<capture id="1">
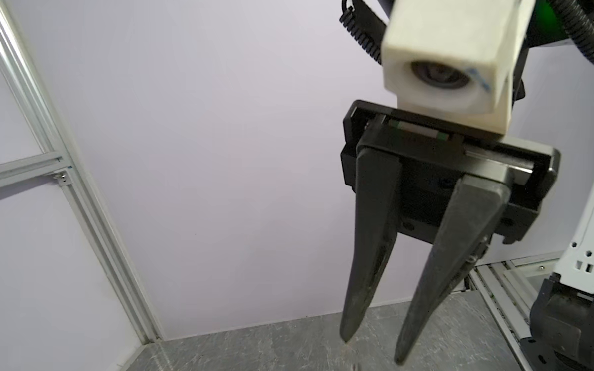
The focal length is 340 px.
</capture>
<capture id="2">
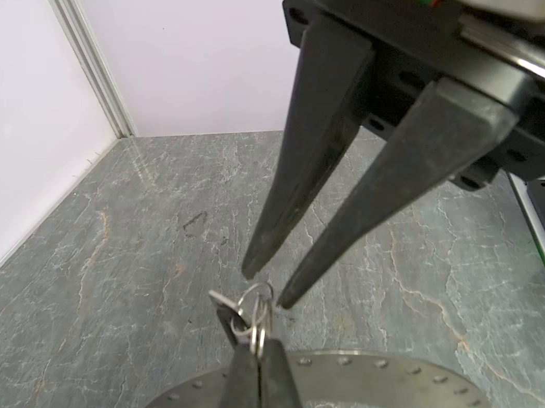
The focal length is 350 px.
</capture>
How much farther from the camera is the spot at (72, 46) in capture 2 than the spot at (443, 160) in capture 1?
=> 52 centimeters.
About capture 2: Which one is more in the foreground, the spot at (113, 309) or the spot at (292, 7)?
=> The spot at (292, 7).
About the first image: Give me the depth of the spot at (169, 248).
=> ~75 centimeters.
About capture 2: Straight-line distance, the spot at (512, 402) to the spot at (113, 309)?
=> ~40 centimeters.
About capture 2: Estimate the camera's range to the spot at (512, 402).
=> ~30 centimeters.
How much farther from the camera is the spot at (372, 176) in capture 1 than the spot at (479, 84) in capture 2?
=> 6 centimeters.
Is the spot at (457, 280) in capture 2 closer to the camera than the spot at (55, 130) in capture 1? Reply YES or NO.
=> YES.
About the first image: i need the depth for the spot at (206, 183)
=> ~70 centimeters.
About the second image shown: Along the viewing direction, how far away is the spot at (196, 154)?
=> ~65 centimeters.
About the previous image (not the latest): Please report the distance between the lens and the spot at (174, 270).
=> ~76 centimeters.
